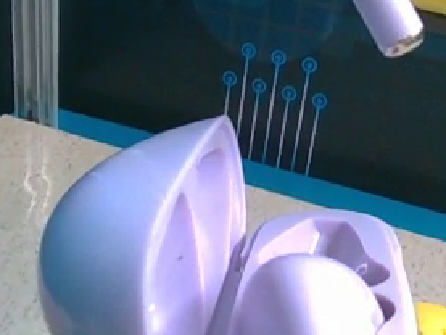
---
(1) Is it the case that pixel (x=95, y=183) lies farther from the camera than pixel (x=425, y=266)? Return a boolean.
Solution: false
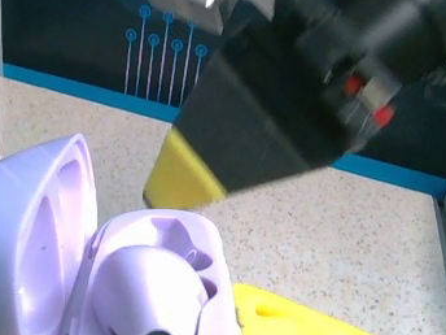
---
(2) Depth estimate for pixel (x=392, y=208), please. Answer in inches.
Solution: 24.2
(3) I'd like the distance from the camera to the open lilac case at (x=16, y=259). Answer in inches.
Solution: 2.0
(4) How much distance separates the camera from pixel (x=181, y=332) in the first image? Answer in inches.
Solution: 2.4
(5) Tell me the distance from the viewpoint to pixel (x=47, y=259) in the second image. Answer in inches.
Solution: 2.5
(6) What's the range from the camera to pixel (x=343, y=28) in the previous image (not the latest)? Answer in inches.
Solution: 25.8
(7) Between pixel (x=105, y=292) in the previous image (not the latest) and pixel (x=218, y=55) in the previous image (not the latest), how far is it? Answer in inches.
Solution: 27.2
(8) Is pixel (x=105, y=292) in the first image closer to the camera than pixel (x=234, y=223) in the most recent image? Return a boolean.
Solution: true
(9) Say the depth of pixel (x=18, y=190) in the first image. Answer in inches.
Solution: 25.9
